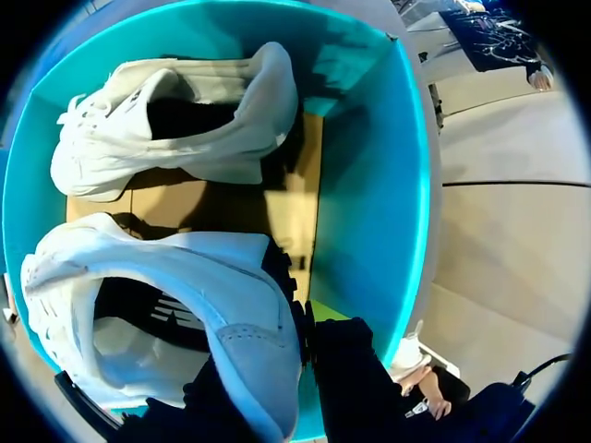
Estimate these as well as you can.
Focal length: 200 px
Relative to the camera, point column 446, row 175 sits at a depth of 89.2 centimeters.
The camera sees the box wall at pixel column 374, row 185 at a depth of 11.5 centimeters.
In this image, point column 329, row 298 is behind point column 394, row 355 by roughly 7.9 centimeters.
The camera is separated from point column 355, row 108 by 13.3 centimeters.
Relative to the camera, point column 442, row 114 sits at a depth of 110.6 centimeters.
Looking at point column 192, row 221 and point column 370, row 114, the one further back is point column 192, row 221.
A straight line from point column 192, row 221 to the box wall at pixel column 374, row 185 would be 16.8 centimeters long.
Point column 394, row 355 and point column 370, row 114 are 15.8 centimeters apart.
